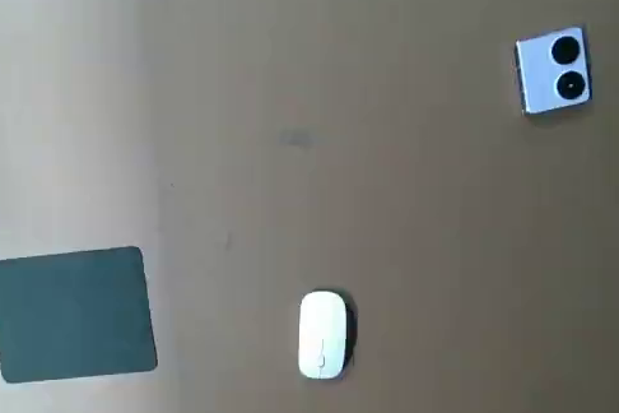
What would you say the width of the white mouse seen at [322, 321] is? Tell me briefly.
That'd be about 5.8 cm.

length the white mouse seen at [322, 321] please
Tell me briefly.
Somewhere around 11.0 cm.

